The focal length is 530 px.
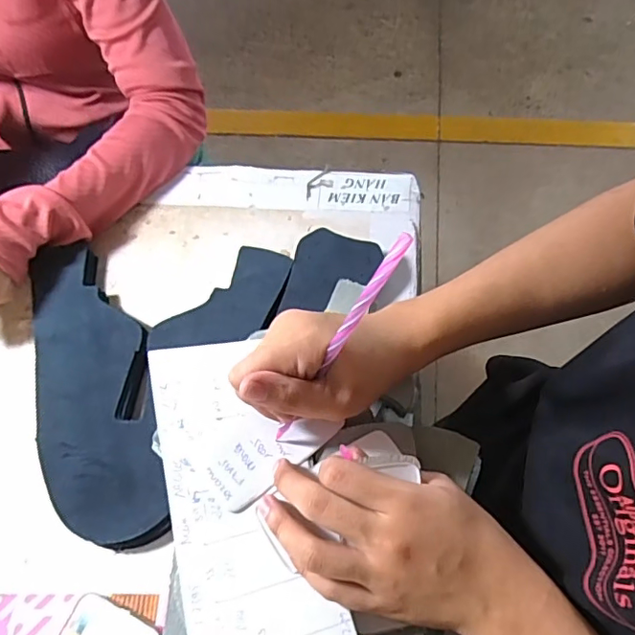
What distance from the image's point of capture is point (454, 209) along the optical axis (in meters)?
1.682

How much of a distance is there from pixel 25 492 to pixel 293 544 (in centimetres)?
30.6

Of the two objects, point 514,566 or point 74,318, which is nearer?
point 514,566

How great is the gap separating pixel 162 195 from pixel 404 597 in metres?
0.515

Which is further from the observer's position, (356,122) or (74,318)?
(356,122)

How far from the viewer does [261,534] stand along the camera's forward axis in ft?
1.085

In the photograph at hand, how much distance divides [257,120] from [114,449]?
1.633 metres

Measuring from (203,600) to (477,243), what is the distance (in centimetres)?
148.7

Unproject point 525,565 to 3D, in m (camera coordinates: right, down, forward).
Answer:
(0.123, 0.147, 0.300)

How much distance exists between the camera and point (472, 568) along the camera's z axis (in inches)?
11.59

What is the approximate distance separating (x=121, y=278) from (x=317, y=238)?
0.720 feet

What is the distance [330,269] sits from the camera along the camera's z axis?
1.816 feet

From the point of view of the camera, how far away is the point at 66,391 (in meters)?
0.524

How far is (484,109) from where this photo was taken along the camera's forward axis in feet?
5.972

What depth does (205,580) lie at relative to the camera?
314 mm

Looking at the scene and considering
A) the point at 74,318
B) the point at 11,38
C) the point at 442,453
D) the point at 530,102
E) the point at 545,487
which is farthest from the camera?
the point at 530,102

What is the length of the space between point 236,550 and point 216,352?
135mm

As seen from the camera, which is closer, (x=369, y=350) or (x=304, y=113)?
(x=369, y=350)

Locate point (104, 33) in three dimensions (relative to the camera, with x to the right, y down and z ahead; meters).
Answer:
(-0.229, -0.309, 0.621)

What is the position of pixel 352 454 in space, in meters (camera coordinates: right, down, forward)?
(0.023, 0.088, 0.337)

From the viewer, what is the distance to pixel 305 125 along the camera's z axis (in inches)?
74.80

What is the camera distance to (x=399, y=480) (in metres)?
0.324

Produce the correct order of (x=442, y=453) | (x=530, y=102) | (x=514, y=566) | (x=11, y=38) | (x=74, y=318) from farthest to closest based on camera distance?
(x=530, y=102) → (x=11, y=38) → (x=74, y=318) → (x=442, y=453) → (x=514, y=566)
